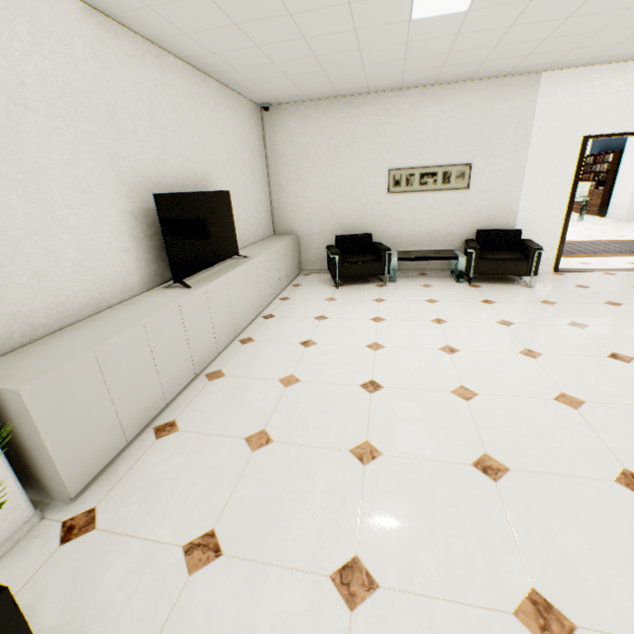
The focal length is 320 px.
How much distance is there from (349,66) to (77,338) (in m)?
4.26

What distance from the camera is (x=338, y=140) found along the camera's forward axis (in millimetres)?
5551

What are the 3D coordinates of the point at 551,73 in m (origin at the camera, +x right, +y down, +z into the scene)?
(3.44, -3.57, 4.65)

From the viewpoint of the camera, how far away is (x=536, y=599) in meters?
1.31

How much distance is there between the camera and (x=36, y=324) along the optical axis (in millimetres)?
2100

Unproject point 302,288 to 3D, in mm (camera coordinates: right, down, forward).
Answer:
(-252, -496, 5570)

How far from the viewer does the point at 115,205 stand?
8.80 feet

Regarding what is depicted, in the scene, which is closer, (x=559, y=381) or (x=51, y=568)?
(x=51, y=568)

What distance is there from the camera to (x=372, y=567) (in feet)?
4.79

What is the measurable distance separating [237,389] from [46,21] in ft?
9.61

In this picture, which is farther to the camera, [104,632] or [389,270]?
[389,270]

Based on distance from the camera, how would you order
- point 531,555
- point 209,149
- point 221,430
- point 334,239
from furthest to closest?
point 334,239, point 209,149, point 221,430, point 531,555

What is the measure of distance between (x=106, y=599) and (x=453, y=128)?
6518 mm

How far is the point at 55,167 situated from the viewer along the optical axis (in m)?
2.20

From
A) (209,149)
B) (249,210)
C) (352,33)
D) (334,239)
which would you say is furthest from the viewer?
(334,239)

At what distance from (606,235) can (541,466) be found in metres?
9.66

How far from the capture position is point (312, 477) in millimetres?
1929

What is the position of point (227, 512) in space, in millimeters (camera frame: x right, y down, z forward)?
(-495, 1081, 1752)

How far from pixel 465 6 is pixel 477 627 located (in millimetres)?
4230

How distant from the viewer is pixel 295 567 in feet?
4.85

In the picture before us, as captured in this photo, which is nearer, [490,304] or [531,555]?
[531,555]

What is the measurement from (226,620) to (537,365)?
301 cm

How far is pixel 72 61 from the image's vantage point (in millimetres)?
2295
